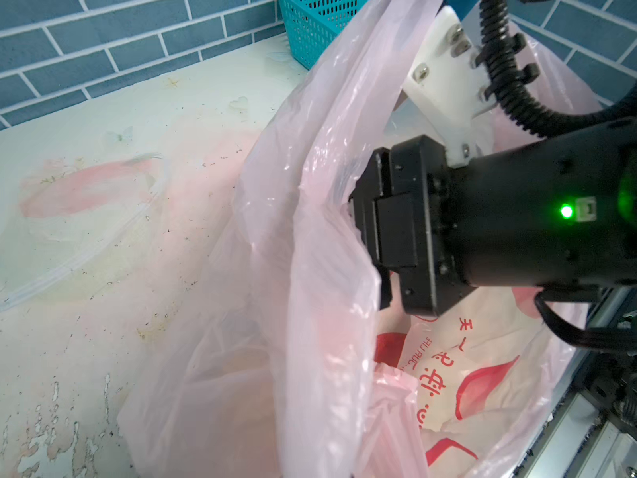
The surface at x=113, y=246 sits 0.33 m from the camera.
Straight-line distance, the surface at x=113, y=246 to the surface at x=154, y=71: 0.37 m.
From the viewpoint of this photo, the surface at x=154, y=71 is 0.53 m away.
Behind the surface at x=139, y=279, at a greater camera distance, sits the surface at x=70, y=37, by 0.12 m.
